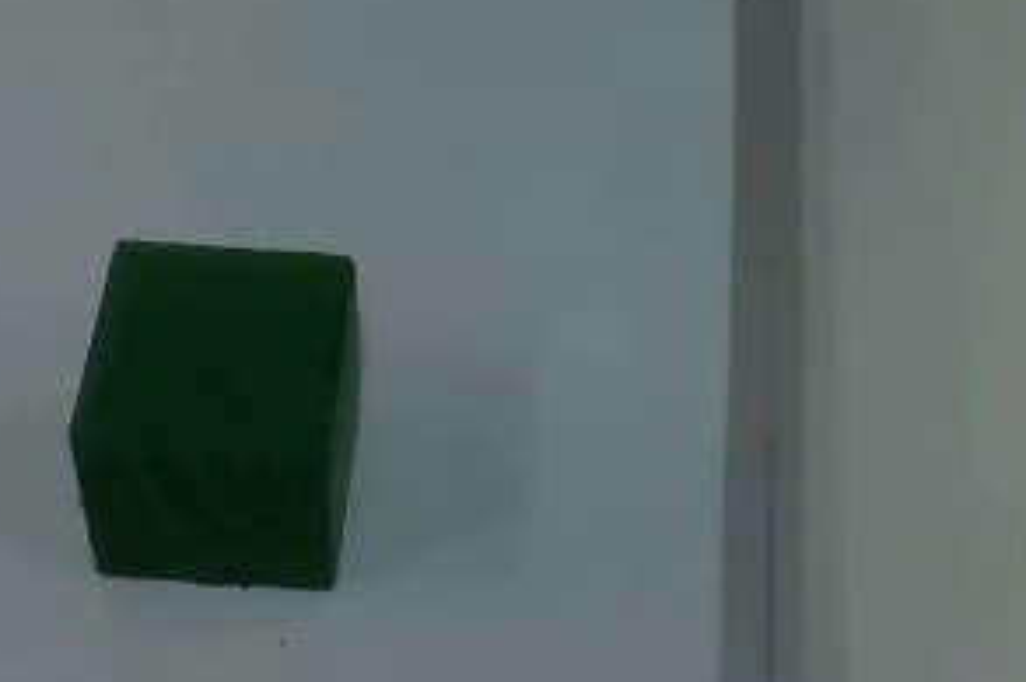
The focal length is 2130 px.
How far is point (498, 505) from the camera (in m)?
0.45
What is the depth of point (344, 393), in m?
0.42
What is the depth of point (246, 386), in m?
0.40
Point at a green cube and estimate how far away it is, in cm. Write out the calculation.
Pixel: (218, 407)
Endpoints: (203, 581), (227, 246)
Span in the image = √((227 − 203)² + (581 − 246)²) = 336 px
Real span ≈ 6.8 cm
Distance = focal length × real span / span in the image = 2130 × 6.8 / 336 = 43.1 cm
